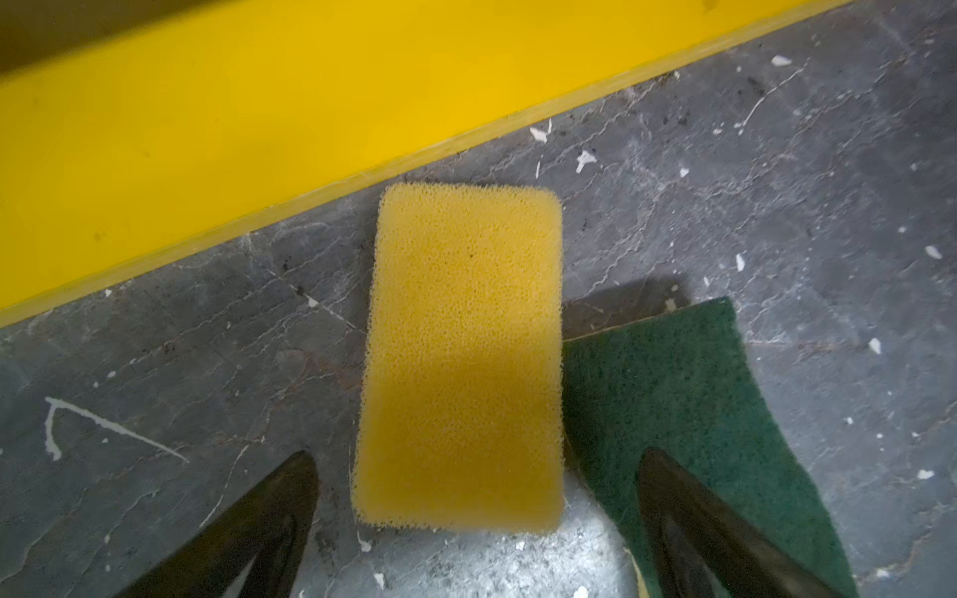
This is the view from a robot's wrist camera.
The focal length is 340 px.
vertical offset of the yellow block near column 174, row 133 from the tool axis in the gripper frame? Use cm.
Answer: For the arm to point straight at the yellow block near column 174, row 133, its up/down shift in the end effector's frame is 7.6 cm up.
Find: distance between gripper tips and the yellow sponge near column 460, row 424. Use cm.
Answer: The Euclidean distance from the gripper fingertips to the yellow sponge near column 460, row 424 is 2.1 cm.
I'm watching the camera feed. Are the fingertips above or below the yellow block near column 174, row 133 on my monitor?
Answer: The fingertips appear below the yellow block near column 174, row 133 in the picture.
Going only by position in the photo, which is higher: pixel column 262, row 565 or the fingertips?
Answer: In the photo, the fingertips appear higher than pixel column 262, row 565.
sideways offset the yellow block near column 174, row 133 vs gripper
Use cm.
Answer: The left-right offset of the yellow block near column 174, row 133 with respect to the end effector is 13.6 cm to the left.
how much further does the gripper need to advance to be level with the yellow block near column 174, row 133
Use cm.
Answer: The axial distance from the jaws to the yellow block near column 174, row 133 is 10.4 cm.
